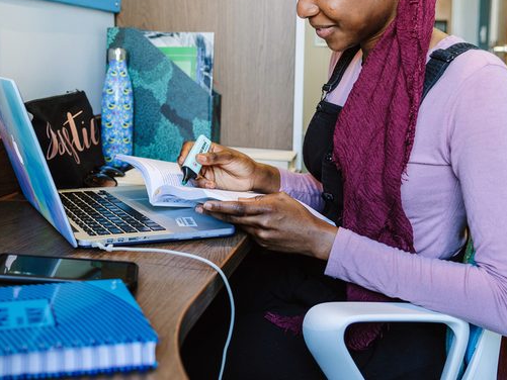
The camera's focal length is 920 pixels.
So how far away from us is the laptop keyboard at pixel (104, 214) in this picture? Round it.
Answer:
108 cm.
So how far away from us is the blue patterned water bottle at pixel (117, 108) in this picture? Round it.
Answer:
154 cm.
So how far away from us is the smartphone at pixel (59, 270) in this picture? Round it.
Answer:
85 cm.
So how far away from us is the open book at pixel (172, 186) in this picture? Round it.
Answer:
108 cm.
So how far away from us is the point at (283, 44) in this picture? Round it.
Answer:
170 cm.
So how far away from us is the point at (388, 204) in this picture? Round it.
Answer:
103 cm.
